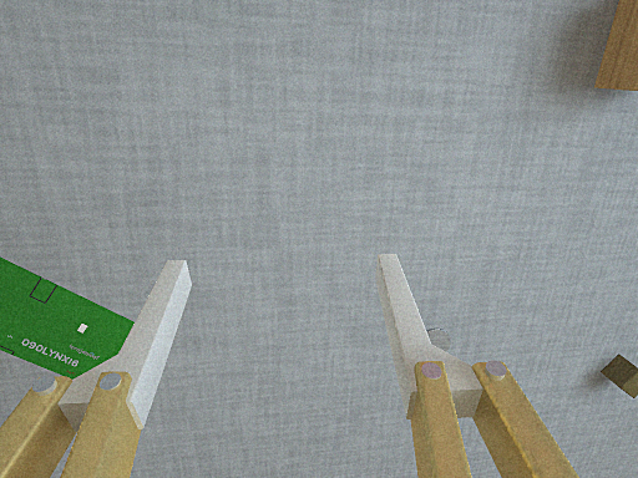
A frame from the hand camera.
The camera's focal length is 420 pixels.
Question: how far away is the cube near x=623, y=375 from the camera in this shot
Give it in mm.
Answer: About 318 mm.

Question: Give me the direct distance from the spot at x=527, y=336 to the spot at x=180, y=93. Give it in mm.
Answer: About 283 mm.

Question: Which is nearer to us in this shot, the card near x=55, y=324 or the spot at x=527, y=336?
Answer: The card near x=55, y=324.

Question: Given 430 mm, is the spot at x=636, y=352 nearer the camera than that?
Answer: Yes.

Question: Say the depth of the spot at x=343, y=172. Give it in mm.
Answer: About 237 mm.

Question: camera to the spot at x=180, y=93 distance pls
Give it in mm.
Answer: About 208 mm.

Question: Tell me the distance from the viewpoint to the spot at x=121, y=6. Give it in mm.
Answer: About 190 mm.

Question: Let me know the depth of the spot at x=122, y=152. Give it in mm.
Answer: About 213 mm.

